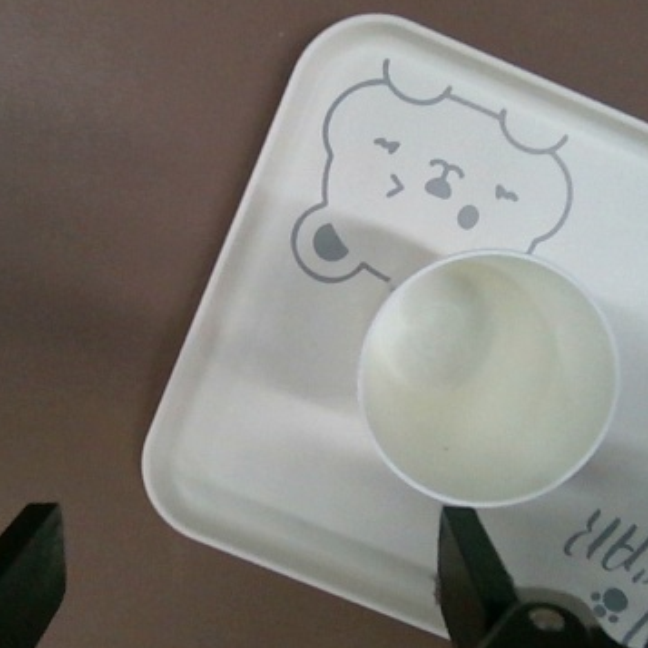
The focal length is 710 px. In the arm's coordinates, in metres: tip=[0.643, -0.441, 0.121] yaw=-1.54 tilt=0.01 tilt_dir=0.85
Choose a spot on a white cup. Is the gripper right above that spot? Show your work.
White cup: pixel (489, 371)
Spot straight below the gripper: (272, 412)
Gap right in the image ≈ 0.086 m
Gap up in the image ≈ 0.017 m
Image right, in the arm's axes = (cos(yaw), sin(yaw)) = (cos(-1.54), sin(-1.54)) = (0.031, -1.000)
Image up, in the arm's axes = (-sin(yaw), cos(yaw)) = (1.000, 0.031)
Move = gap right * image right + gap up * image up = 0.086 * (0.031, -1.000) + 0.017 * (1.000, 0.031) = (0.020, -0.085) m
Goal = tip + move = (0.643, -0.441) + (0.020, -0.085) = (0.663, -0.526) m
Length of the move = sqrt(0.020^2 + (-0.085)^2) = 0.087 m
Lined up (within 0.02 m)? 0.087 >= 0.02, so no
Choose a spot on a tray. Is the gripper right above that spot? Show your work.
Tray: pixel (416, 149)
Spot straight below the gripper: (272, 412)
Gap right in the image ≈ 0.059 m
Gap up in the image ≈ 0.104 m
Image right, in the arm's axes = (cos(yaw), sin(yaw)) = (cos(-1.54), sin(-1.54)) = (0.031, -1.000)
Image up, in the arm's axes = (-sin(yaw), cos(yaw)) = (1.000, 0.031)
Move = gap right * image right + gap up * image up = 0.059 * (0.031, -1.000) + 0.104 * (1.000, 0.031) = (0.106, -0.056) m
Goal = tip + move = (0.643, -0.441) + (0.106, -0.056) = (0.749, -0.497) m
Length of the move = sqrt(0.106^2 + (-0.056)^2) = 0.120 m
Lined up (within 0.02 m)? 0.120 >= 0.02, so no
